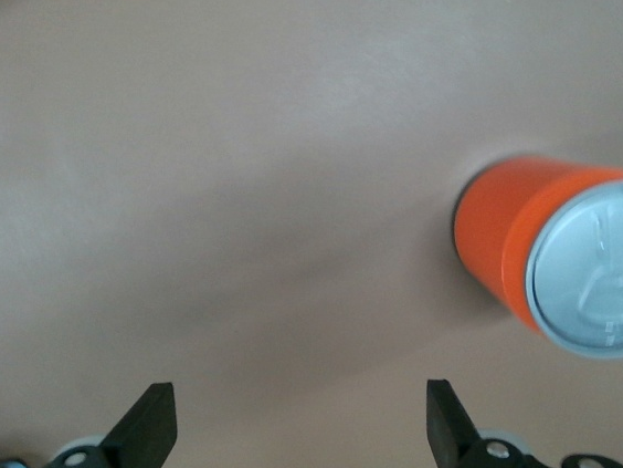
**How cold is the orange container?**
can't tell from the photo

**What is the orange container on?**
a plain greyish-beige surface

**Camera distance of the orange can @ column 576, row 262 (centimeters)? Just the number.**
36.8

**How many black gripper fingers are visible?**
There are two black gripper fingers visible.

